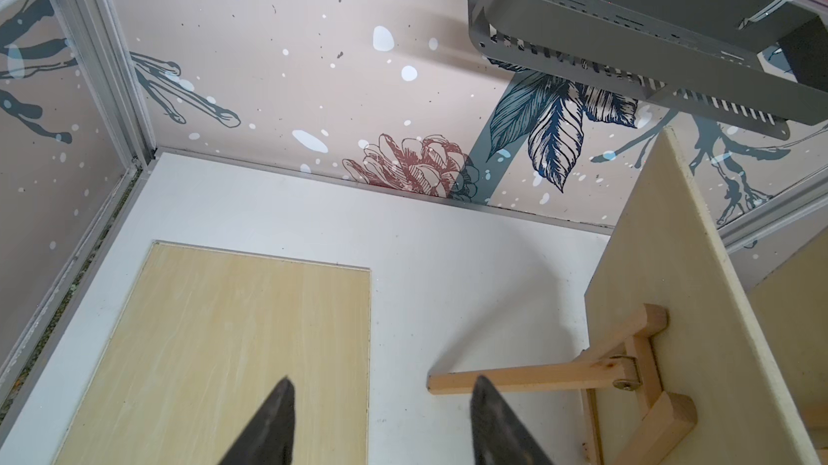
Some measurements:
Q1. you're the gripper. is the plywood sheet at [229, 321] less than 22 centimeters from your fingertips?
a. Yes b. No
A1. b.

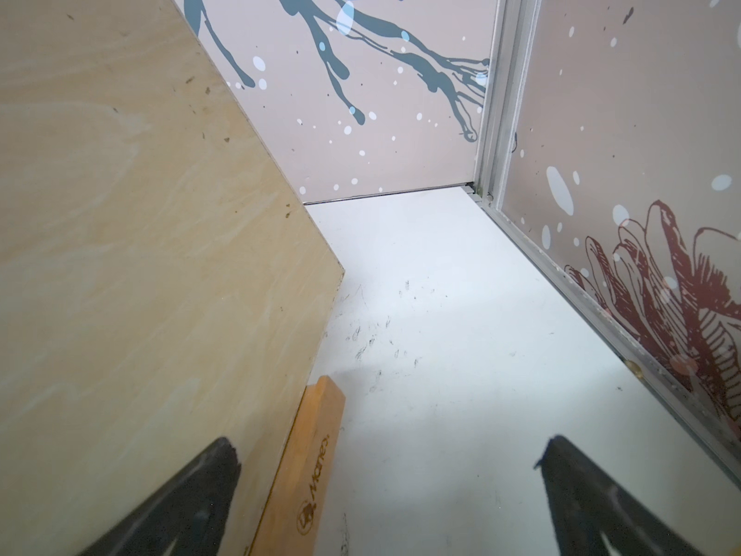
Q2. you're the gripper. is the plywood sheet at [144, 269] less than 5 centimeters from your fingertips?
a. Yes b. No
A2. b.

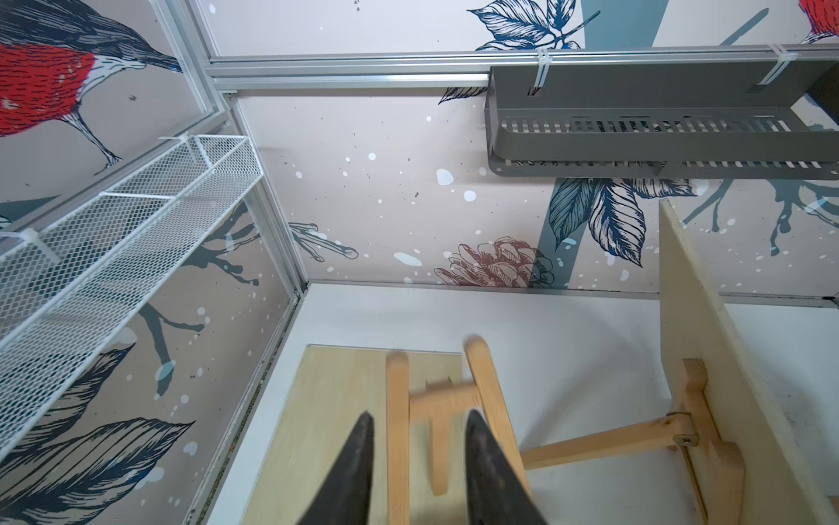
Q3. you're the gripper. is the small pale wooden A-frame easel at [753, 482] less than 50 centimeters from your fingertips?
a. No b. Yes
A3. b.

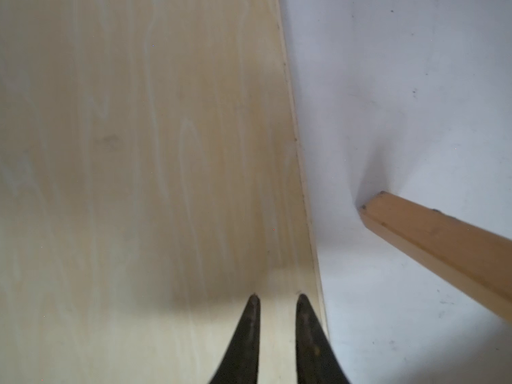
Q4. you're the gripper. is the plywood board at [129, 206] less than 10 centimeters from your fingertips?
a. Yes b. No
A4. a.

